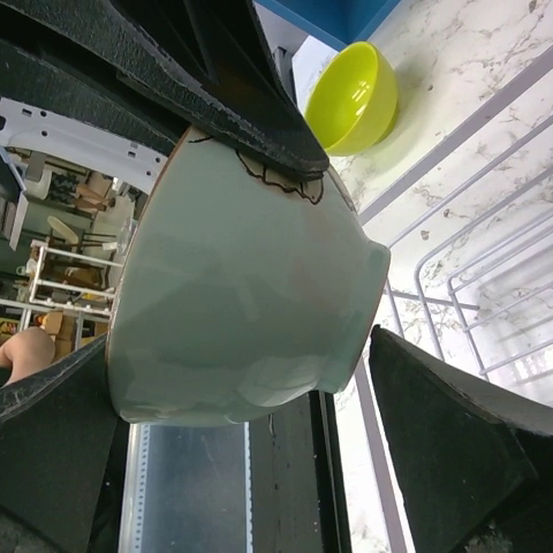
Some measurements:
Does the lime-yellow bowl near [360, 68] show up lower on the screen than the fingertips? No
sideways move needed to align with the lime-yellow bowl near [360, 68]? 112 millimeters to the right
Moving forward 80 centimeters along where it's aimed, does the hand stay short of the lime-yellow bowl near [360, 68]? No
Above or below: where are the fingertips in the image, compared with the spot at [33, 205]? Below
